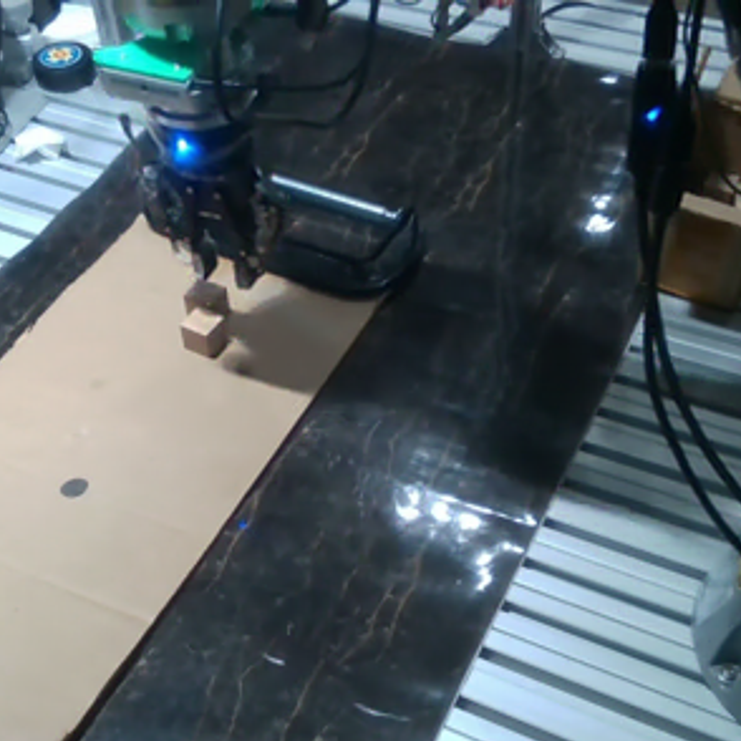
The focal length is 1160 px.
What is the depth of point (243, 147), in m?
0.91
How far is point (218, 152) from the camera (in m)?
0.90
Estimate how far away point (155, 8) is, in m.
0.80
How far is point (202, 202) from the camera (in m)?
0.97
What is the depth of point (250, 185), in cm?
93.4
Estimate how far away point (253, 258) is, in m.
0.99
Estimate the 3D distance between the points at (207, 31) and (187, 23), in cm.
1.8
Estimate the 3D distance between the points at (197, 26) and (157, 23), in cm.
2.8
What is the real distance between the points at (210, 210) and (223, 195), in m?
0.03
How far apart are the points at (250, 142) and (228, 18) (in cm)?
11.6
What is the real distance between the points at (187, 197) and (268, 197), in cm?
7.0
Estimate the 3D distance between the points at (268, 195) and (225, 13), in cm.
15.9
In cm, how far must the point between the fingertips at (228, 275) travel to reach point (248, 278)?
3.2
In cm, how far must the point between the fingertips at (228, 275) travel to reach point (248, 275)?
3.3
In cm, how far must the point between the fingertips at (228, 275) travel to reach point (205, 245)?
3.3
